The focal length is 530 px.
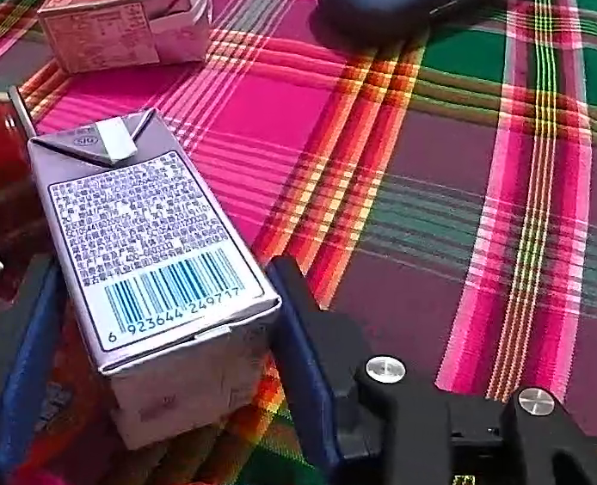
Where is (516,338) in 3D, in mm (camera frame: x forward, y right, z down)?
(144, 64, 30)

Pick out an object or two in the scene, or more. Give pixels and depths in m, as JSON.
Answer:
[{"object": "pink carton", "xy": [137, 17], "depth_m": 0.196}, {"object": "purple drink carton", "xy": [154, 249], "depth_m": 0.103}]

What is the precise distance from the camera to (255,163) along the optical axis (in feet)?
0.607

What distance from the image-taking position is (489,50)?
0.214 meters

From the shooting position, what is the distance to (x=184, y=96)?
0.675 feet

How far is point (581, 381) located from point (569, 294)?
2.8 cm

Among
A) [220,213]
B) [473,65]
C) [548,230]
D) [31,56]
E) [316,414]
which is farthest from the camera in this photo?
[31,56]

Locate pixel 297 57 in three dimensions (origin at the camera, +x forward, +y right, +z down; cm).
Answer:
(21.7, 0.1, -7.8)

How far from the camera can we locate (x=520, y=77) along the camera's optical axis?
0.666 ft

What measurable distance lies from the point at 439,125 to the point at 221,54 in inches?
3.96

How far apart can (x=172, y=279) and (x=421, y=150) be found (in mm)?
116

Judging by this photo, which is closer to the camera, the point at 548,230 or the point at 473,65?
the point at 548,230

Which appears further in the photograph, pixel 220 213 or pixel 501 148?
pixel 501 148

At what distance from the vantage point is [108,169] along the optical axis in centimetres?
11.6

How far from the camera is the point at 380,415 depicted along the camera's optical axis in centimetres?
8.2

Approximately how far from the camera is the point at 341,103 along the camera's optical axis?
0.655 ft

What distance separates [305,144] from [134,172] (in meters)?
0.085

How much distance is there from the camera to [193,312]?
0.313 feet
